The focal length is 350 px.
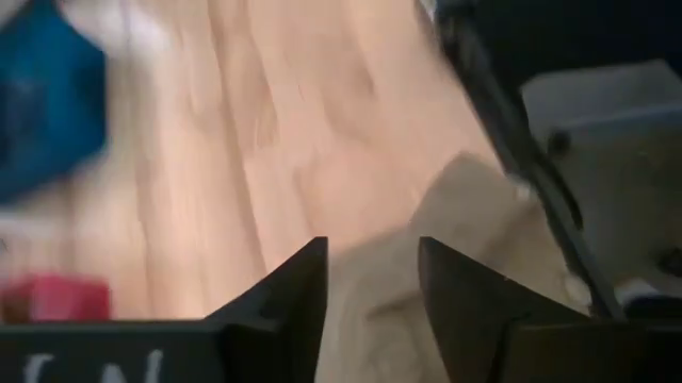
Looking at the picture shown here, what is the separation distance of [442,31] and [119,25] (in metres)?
0.47

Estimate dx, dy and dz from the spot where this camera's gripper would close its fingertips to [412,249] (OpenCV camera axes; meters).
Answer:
(0.038, 0.019, 0.133)

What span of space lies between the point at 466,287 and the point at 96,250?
43.9 cm

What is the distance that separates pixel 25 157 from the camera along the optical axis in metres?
0.37

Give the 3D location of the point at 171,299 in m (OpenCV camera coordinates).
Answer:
(-0.164, 0.099, 0.325)

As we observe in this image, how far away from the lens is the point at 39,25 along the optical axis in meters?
0.43

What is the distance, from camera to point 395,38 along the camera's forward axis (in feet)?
0.96

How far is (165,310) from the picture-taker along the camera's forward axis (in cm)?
32.5

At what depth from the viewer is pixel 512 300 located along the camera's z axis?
0.215 feet

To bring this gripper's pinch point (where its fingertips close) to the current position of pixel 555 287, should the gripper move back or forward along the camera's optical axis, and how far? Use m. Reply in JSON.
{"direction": "forward", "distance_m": 0.091}

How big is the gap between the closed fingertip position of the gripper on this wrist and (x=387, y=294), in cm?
14.3

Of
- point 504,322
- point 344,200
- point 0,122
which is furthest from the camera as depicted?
point 0,122

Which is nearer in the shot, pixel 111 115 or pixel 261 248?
pixel 261 248

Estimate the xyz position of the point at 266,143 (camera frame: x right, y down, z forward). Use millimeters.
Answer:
(-72, -48, 322)

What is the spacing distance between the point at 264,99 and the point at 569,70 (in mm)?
253

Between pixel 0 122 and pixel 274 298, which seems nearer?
pixel 274 298

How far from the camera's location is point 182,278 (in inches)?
12.82

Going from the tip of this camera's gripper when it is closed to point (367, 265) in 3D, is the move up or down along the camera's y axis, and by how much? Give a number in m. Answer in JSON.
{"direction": "down", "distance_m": 0.033}

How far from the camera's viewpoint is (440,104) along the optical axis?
0.865ft

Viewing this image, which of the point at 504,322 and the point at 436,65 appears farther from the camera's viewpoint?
the point at 436,65

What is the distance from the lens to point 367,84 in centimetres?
29.4

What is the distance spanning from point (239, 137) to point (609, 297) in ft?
1.03

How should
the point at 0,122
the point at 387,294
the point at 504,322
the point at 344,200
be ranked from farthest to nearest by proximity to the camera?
1. the point at 0,122
2. the point at 344,200
3. the point at 387,294
4. the point at 504,322

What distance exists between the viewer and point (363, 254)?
0.26 metres

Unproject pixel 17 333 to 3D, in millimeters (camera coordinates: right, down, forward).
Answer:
(-33, 14, 35)

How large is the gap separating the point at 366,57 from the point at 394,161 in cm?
10.1

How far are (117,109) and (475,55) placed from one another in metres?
0.43
